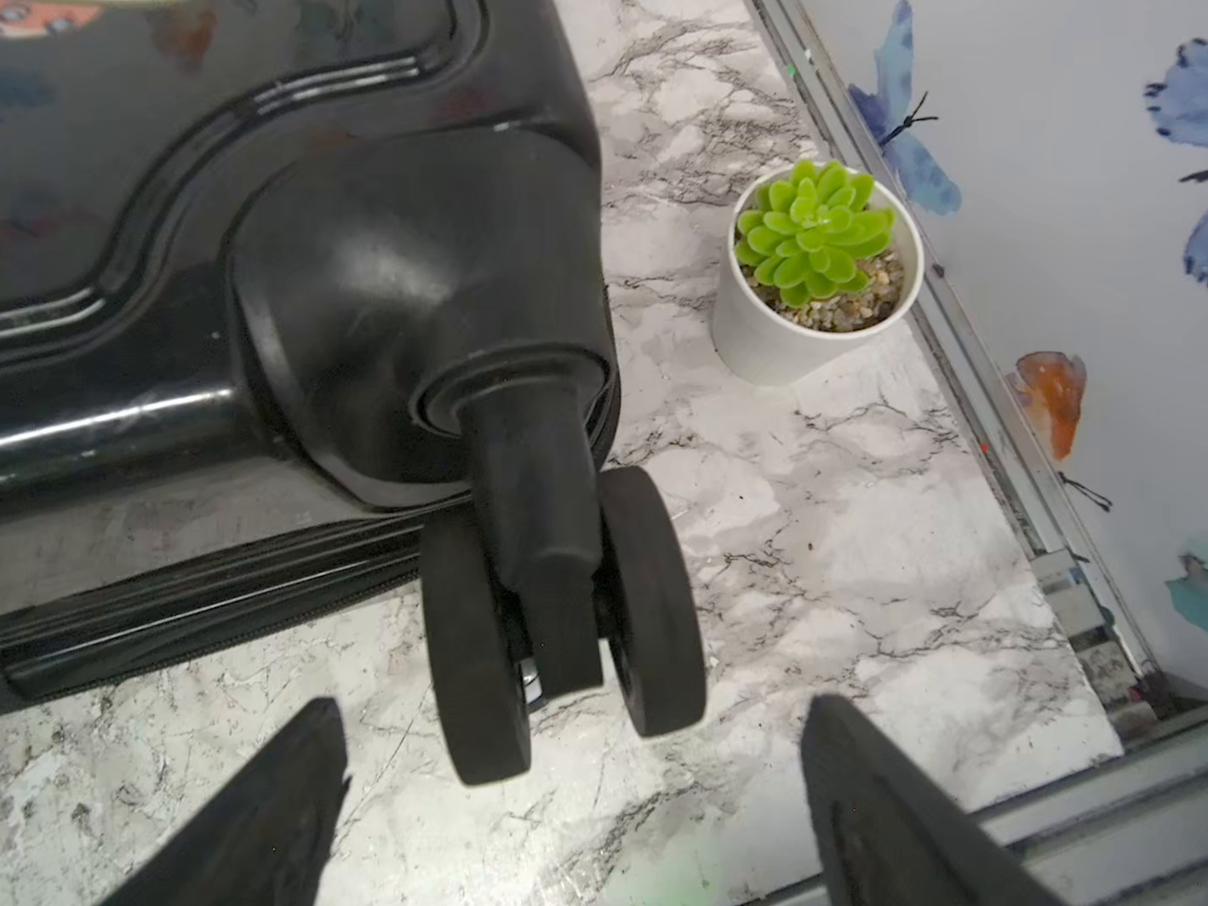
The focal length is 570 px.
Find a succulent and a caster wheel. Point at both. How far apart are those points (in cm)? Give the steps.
Succulent: at (808, 229), depth ≈ 24.6 cm
Caster wheel: at (644, 584), depth ≈ 10.5 cm
Difference in the image plane ≈ 13.7 cm
Depth difference = 24.6 - 10.5 = 14.1 cm
Straight-line distance = √(difference in the image plane² + depth difference²) = √(13.7² + 14.1²) = 19.7 cm
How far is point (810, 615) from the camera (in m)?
0.304
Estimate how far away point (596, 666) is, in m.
0.113
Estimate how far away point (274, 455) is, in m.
0.107
